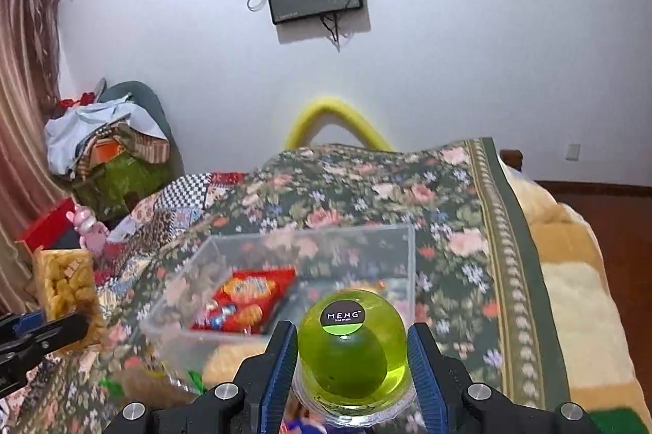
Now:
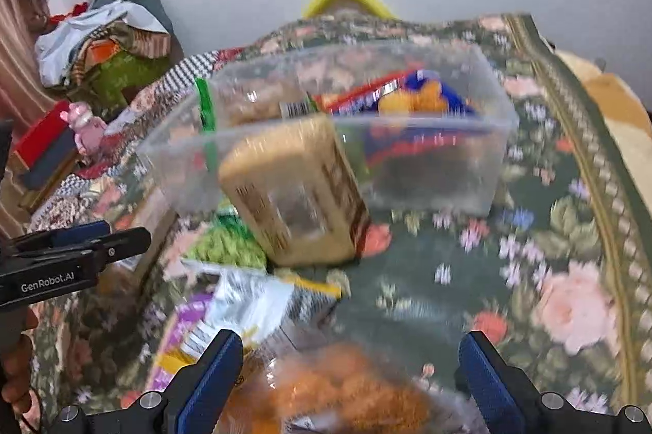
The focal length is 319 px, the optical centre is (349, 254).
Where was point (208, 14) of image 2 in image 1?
[204, 124]
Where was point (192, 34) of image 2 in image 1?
[189, 139]
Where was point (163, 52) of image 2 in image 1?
[162, 158]
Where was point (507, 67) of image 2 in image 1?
[457, 218]
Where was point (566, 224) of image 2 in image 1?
hidden
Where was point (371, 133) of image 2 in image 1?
hidden
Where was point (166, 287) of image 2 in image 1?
hidden
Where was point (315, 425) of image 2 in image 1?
out of view
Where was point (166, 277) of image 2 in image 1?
hidden
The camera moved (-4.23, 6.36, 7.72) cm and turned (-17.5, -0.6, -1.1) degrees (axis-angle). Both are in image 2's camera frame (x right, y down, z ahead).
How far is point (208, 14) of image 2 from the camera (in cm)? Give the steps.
In image 1: (204, 124)
Lens distortion: too large to triangulate
Estimated depth ≈ 109.9 cm
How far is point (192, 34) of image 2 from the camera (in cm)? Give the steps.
In image 1: (189, 139)
Lens distortion: too large to triangulate
Estimated depth ≈ 118.0 cm
